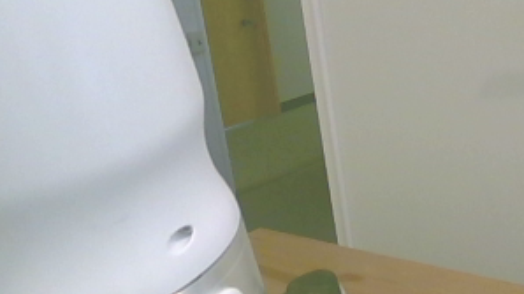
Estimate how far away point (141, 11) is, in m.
0.184
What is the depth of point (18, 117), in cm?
16.6
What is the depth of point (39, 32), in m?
0.164
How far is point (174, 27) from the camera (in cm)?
20.0
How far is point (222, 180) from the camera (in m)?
0.228
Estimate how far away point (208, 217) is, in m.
0.209
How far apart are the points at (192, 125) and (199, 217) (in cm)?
2.7
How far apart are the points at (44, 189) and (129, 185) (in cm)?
2.1
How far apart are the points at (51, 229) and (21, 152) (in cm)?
2.4
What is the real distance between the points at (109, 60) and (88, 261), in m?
0.055
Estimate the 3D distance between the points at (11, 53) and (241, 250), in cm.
9.4
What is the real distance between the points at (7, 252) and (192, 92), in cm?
6.6
